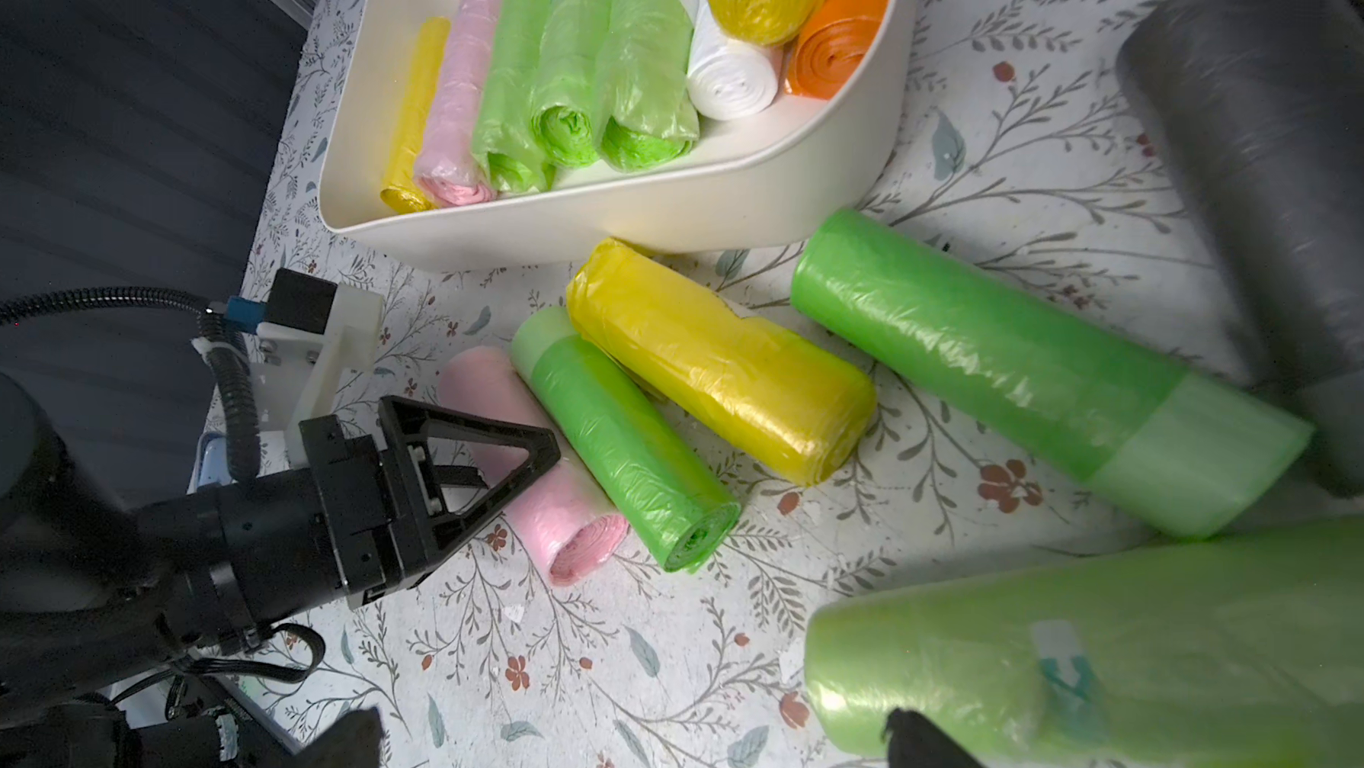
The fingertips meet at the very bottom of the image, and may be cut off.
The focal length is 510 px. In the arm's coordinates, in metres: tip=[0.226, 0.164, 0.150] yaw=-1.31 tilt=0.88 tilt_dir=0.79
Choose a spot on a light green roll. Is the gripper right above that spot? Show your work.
Light green roll: at (1116, 674)
Going straight down, the gripper lands at: (816, 664)
Gap right in the image: about 0.086 m
Gap up in the image: about 0.007 m
Image right, in the arm's axes = (cos(yaw), sin(yaw)) = (cos(-1.31), sin(-1.31)) = (0.258, -0.966)
Image up, in the arm's axes = (-sin(yaw), cos(yaw)) = (0.966, 0.258)
Move = gap right * image right + gap up * image up = 0.086 * (0.258, -0.966) + 0.007 * (0.966, 0.258) = (0.029, -0.081) m
New position = tip + move = (0.226, 0.164) + (0.029, -0.081) = (0.255, 0.083) m
Distance to move = sqrt(0.029^2 + (-0.081)^2) = 0.086 m
Lined up (within 0.02 m)? 0.086 >= 0.02, so no
